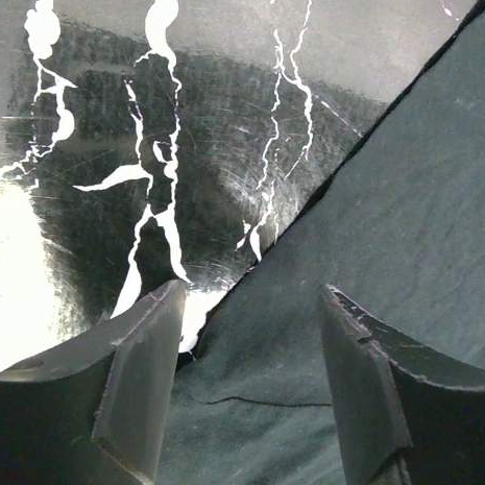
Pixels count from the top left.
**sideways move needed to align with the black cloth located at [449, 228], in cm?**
Probably 9.2cm to the right.

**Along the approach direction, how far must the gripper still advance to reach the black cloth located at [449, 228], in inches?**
1.8in ahead.

